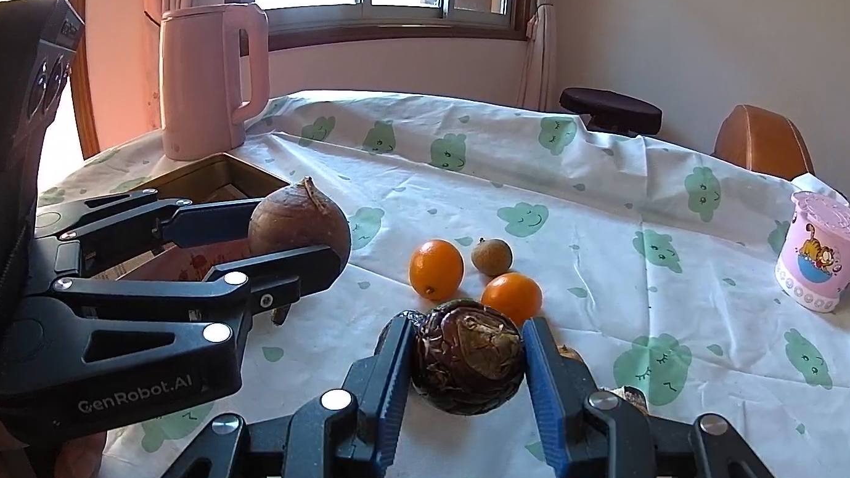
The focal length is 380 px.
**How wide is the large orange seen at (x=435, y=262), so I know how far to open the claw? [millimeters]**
34

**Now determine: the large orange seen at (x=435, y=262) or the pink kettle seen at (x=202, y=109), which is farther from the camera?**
pink kettle

